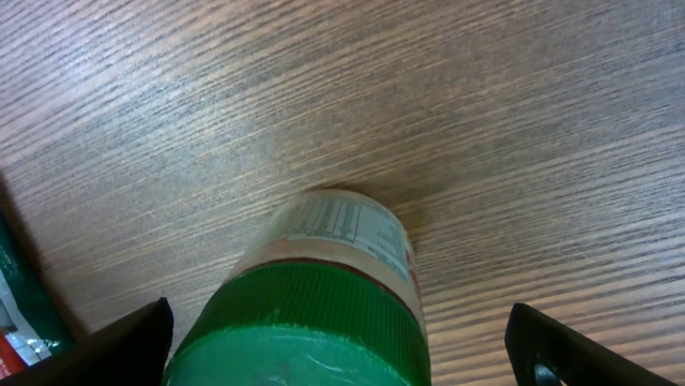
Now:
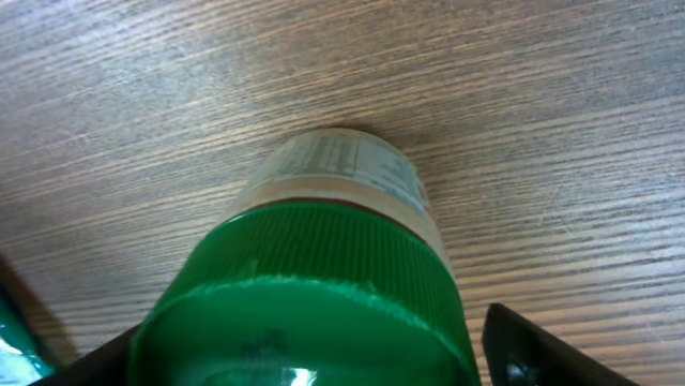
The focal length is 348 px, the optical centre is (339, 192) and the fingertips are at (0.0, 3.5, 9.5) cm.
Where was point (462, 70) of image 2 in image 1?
[466, 127]
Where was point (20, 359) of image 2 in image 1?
out of view
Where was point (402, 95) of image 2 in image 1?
[416, 153]
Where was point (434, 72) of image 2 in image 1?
[441, 131]
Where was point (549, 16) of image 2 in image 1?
[534, 76]
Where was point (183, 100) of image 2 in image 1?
[231, 175]
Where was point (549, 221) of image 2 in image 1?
[567, 249]
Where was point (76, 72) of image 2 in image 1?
[145, 162]
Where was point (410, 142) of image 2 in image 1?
[429, 191]
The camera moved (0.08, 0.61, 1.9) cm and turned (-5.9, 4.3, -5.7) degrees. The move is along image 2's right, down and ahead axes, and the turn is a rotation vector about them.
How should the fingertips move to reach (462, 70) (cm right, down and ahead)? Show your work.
Same point in image 1: (466, 127)
Lens distortion: small
Corrected for the turn = (466, 127) rotated by (5.9, -4.3, 5.7) degrees = (447, 103)
Shift in y = 103 - 70 = 33 px
Pixels from centre = 103 - 192 = -89 px
Depth = (focal length * move down - pixels from centre * move ahead) / shift = (348 * 0.61 - (-89) * 1.9) / 33 = (212.28 - (-169.1)) / 33 = 381.38 / 33 = 11.6 cm
Right of the camera = (x - centre x) * depth / focal length = (462 - 339) * 11.6 / 348 = 4.1 cm
Down from the camera = (y - centre y) * depth / focal length = (70 - 192) * 11.6 / 348 = -4.1 cm
Offset = (right, down, depth) - fingertips = (4.1, -4.1, 11.6) - (0.0, 3.5, 9.5) = (4.1, -7.6, 2.1) cm
Would the fingertips close on that exact spot? no
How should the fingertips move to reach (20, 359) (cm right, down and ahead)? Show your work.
Same point in image 1: out of view, so can't triangulate
Depth by eye ~ 18.1 cm
Right of the camera ~ -16.7 cm
Down from the camera ~ 8.8 cm
Offset = (right, down, depth) - fingertips = (-16.7, 8.8, 18.1) - (0.0, 3.5, 9.5) = (-16.7, 5.3, 8.6) cm
Would the fingertips close on that exact spot? no
